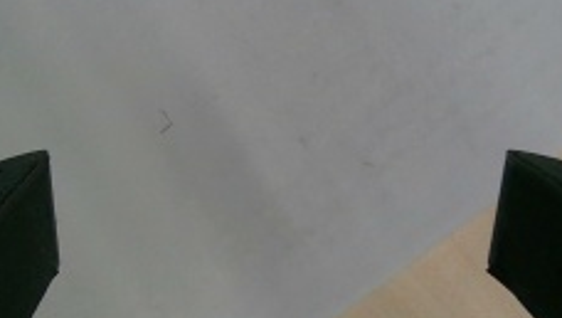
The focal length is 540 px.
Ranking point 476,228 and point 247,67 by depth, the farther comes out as point 476,228.
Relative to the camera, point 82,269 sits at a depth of 20.1 cm.
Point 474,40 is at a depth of 21.9 cm.
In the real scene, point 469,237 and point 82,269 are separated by 16.7 cm, point to point.
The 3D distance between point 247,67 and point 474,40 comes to 9.1 cm.
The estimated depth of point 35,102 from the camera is 19.2 cm.
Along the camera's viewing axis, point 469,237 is 24.9 cm out.
